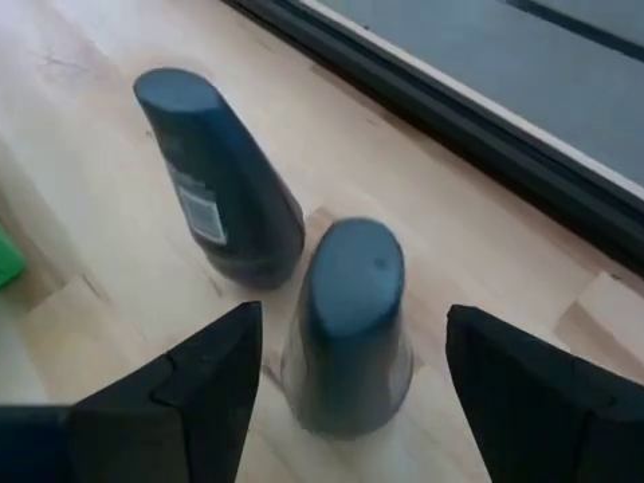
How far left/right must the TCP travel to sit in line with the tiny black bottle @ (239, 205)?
Maybe 3.5 cm left.

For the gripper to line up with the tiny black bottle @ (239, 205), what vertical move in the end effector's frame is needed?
Moving 1.7 cm up aligns it.

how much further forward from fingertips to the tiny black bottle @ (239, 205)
4.1 cm more.

